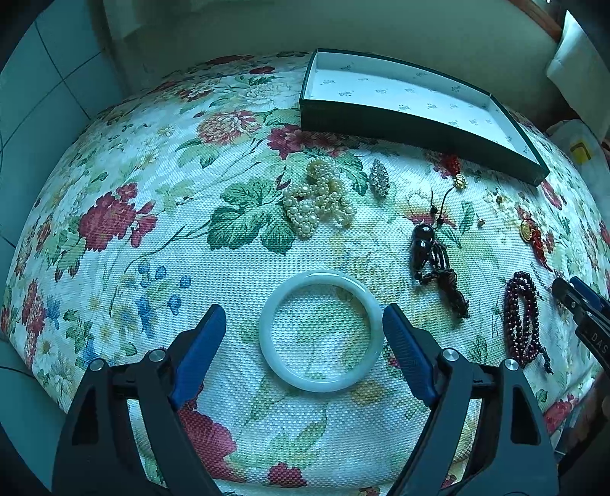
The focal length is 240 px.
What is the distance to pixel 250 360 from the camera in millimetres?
118

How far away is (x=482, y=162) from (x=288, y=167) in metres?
0.215

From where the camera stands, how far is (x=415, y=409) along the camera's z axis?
0.102 meters

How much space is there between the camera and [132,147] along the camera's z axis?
21.2 centimetres

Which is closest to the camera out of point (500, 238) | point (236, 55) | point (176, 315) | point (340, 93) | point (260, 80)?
point (176, 315)

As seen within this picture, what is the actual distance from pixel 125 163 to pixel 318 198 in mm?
226

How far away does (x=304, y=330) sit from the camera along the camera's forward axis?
4.99 inches

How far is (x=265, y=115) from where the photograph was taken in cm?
22.1

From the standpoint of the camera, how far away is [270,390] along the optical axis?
110 mm

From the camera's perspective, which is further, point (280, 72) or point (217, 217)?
point (280, 72)

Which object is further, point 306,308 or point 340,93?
point 340,93

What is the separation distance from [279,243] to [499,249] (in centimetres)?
18.4

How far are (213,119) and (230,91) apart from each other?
7.9 centimetres

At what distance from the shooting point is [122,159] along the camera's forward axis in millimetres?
203

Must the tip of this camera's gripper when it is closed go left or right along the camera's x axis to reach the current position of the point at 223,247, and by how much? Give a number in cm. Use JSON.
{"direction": "left", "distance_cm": 5.3}

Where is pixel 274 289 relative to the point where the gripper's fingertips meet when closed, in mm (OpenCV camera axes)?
(-17, -9, 7)

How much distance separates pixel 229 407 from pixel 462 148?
293 mm

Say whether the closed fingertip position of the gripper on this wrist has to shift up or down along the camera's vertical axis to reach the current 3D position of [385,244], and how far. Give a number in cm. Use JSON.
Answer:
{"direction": "up", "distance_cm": 3.6}

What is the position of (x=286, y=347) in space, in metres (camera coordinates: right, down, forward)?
(-0.010, 0.056, 0.122)

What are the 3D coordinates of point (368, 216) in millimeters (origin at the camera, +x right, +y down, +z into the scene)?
(46, -22, 162)

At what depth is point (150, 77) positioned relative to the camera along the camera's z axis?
1.462 ft

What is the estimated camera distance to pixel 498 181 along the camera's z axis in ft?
0.624

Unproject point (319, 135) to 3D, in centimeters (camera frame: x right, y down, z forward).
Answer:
(1.4, -10.5, 20.5)

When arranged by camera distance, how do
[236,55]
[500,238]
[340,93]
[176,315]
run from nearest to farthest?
1. [176,315]
2. [500,238]
3. [340,93]
4. [236,55]

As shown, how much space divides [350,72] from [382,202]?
266 millimetres

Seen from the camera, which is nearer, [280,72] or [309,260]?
[309,260]

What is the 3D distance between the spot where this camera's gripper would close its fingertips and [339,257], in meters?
0.040
